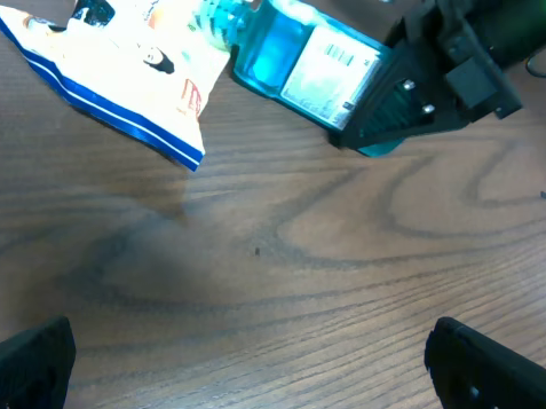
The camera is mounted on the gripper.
The blue mouthwash bottle lies roughly 21 centimeters from the fingertips.
Right now, the snack bag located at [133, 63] is 16 centimeters from the gripper tips.
